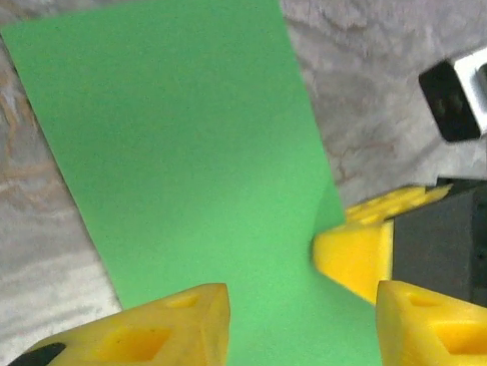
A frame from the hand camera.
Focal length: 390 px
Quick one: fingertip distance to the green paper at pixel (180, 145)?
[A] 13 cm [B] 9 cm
B

